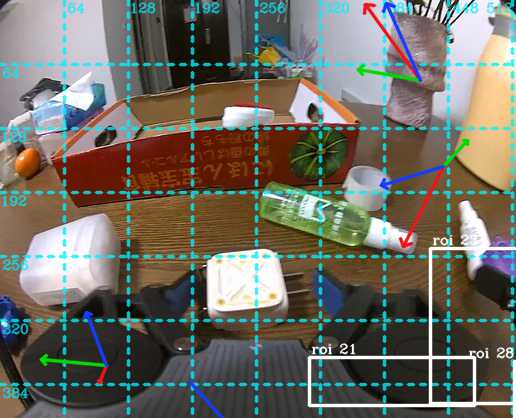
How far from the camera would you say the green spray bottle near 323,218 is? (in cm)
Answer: 17 centimeters.
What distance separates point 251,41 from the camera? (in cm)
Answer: 221 centimeters.
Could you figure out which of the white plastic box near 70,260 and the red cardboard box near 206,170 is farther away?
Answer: The red cardboard box.
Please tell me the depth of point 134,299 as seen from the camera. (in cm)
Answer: 9 centimeters.
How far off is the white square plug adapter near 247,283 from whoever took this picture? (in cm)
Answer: 13 centimeters.
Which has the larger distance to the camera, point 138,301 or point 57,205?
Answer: Point 57,205.
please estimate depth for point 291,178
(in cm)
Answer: 23 centimeters.
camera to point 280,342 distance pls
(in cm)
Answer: 6 centimeters.
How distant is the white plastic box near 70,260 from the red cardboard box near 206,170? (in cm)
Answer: 14 centimeters.
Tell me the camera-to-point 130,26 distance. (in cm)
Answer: 207 centimeters.
